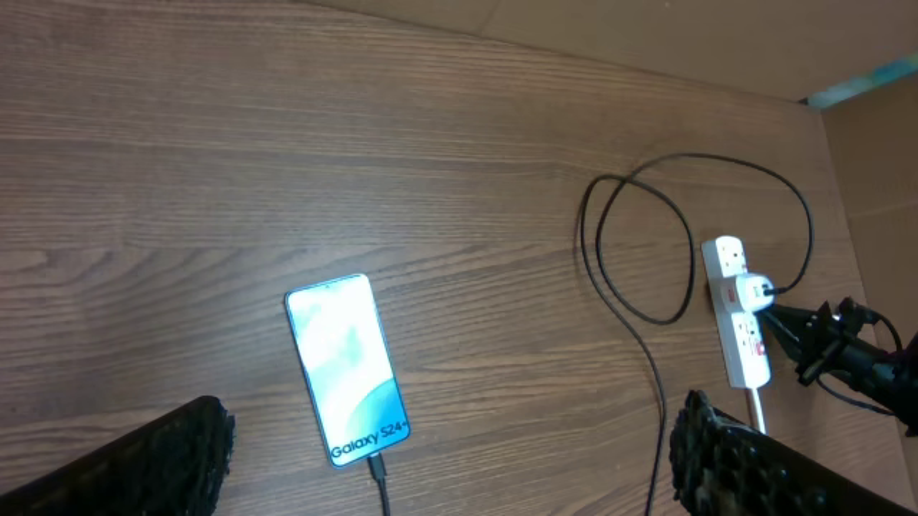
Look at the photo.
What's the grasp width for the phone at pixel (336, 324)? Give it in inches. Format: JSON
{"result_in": 2.8}
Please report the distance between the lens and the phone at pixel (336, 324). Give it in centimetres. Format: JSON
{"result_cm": 41.8}
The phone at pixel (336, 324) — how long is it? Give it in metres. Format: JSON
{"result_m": 0.156}
